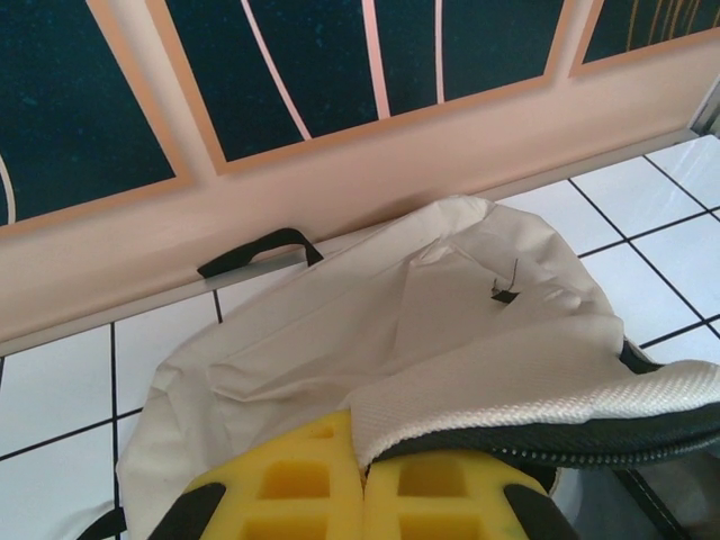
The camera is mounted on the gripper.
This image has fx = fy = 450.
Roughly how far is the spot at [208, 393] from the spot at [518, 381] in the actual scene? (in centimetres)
approximately 32 cm

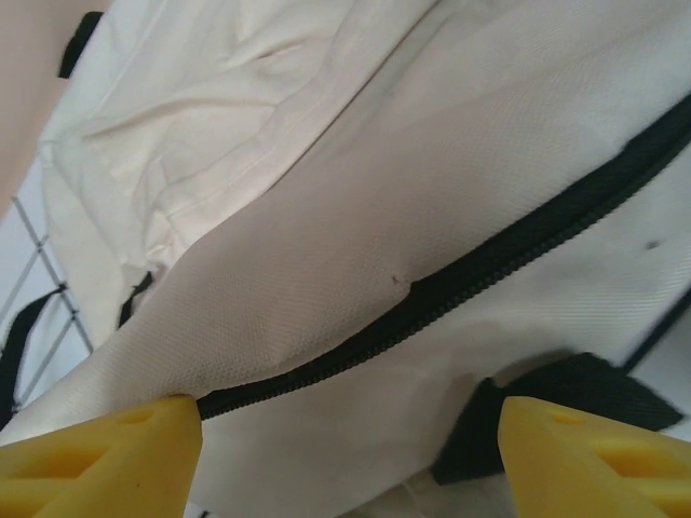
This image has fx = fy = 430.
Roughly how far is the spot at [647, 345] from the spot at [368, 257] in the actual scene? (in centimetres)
approximately 12 cm

